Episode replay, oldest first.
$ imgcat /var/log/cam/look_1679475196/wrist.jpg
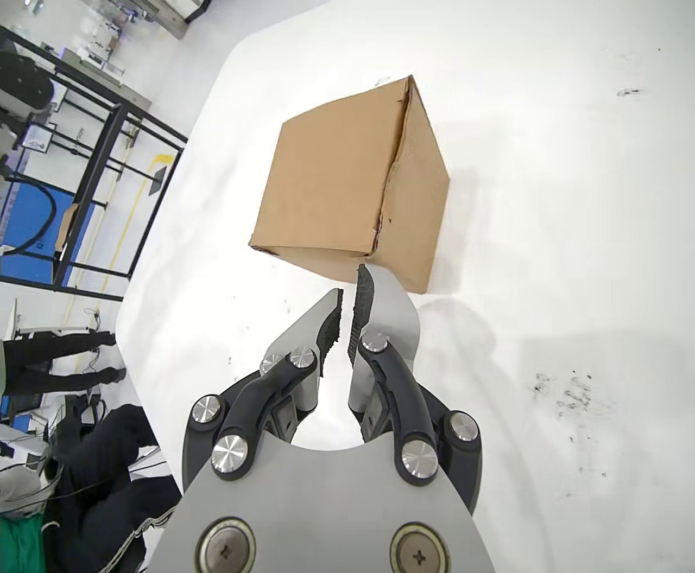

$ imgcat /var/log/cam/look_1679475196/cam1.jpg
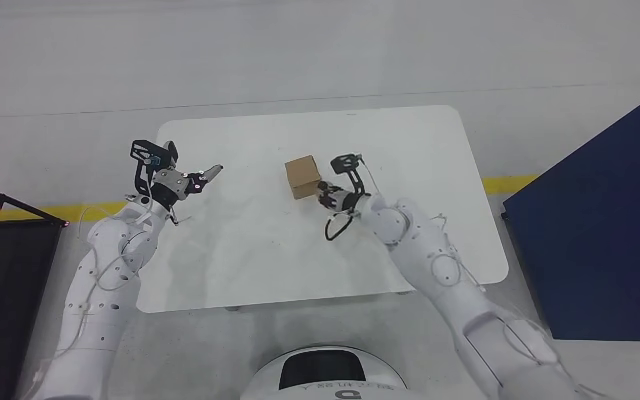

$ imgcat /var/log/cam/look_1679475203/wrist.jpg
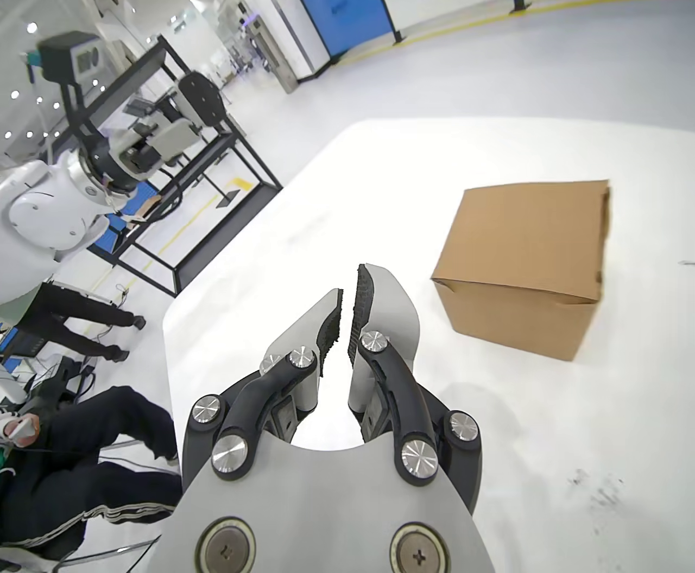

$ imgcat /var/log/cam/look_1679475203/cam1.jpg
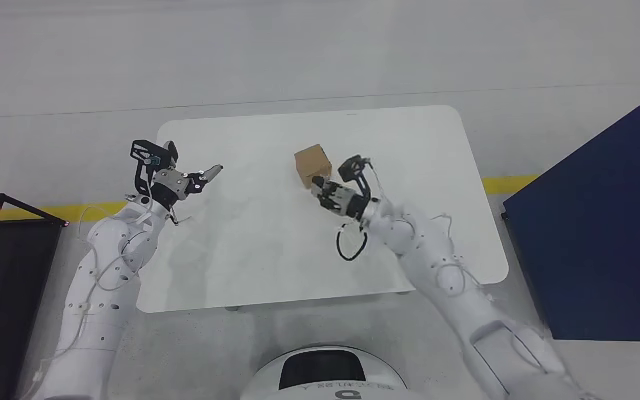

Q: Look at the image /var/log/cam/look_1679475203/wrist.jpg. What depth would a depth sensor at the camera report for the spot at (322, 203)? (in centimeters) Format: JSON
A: {"result_cm": 44.8}
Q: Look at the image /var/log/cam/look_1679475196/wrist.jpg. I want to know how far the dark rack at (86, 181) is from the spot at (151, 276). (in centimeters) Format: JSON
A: {"result_cm": 108.4}
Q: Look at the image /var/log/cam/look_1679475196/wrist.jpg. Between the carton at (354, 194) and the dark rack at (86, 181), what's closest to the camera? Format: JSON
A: {"result": "carton"}
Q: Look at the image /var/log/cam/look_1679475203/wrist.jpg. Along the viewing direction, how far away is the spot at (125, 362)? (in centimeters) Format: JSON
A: {"result_cm": 197.1}
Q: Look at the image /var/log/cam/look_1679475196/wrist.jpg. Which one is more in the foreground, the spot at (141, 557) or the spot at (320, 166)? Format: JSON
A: {"result": "spot at (320, 166)"}
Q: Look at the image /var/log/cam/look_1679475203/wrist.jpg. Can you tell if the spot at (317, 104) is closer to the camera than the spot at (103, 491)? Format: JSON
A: {"result": false}
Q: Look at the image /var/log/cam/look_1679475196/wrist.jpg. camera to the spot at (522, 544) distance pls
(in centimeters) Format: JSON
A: {"result_cm": 11.0}
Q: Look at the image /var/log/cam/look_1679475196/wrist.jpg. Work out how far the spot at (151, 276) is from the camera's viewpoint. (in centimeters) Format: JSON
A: {"result_cm": 44.7}
